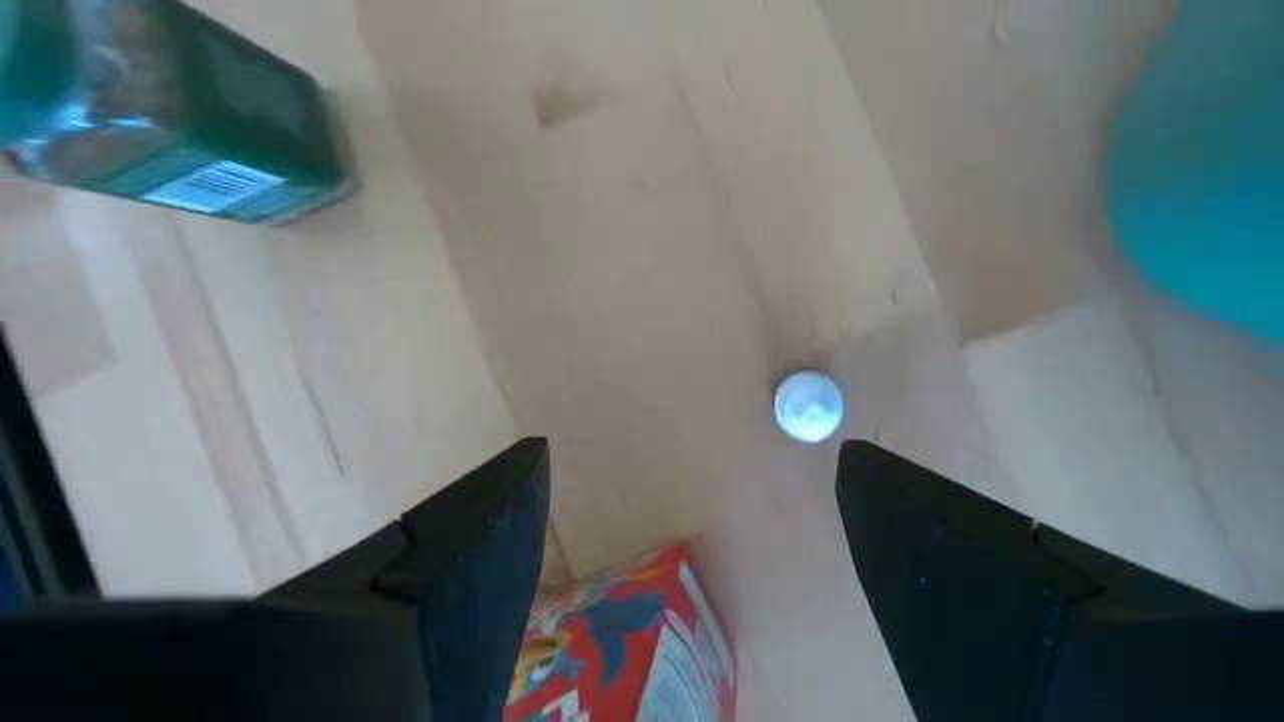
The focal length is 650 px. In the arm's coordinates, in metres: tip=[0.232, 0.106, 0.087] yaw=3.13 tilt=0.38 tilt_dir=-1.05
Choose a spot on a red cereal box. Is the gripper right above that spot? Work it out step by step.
Red cereal box: at (624, 632)
Going straight down, the gripper lands at: (735, 404)
Error right in the picture: about -0.022 m
Error up in the picture: about -0.049 m
Picture right, in the arm's axes = (cos(yaw), sin(yaw)) = (cos(3.13), sin(3.13)) = (-1.000, 0.012)
Picture up, in the arm's axes = (-sin(yaw), cos(yaw)) = (-0.012, -1.000)
Move = error right * picture right + error up * picture up = -0.022 * (-1.000, 0.012) + (-0.049) * (-0.012, -1.000) = (0.023, 0.049) m
Goal = tip + move = (0.232, 0.106) + (0.023, 0.049) = (0.255, 0.155) m
Length of the move = sqrt(0.023^2 + 0.049^2) = 0.054 m
Lined up (within 0.02 m)? 0.054 >= 0.02, so no
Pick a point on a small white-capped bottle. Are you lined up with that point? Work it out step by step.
Small white-capped bottle: at (807, 408)
Going straight down, the gripper lands at: (735, 404)
Error right in the picture: about 0.020 m
Error up in the picture: about 0.003 m
Picture right, in the arm's axes = (cos(yaw), sin(yaw)) = (cos(3.13), sin(3.13)) = (-1.000, 0.012)
Picture up, in the arm's axes = (-sin(yaw), cos(yaw)) = (-0.012, -1.000)
Move = error right * picture right + error up * picture up = 0.020 * (-1.000, 0.012) + 0.003 * (-0.012, -1.000) = (-0.020, -0.003) m
Goal = tip + move = (0.232, 0.106) + (-0.020, -0.003) = (0.212, 0.103) m
Length of the move = sqrt((-0.020)^2 + (-0.003)^2) = 0.02022 m
Lined up (within 0.02 m)? 0.02022 >= 0.02, so no
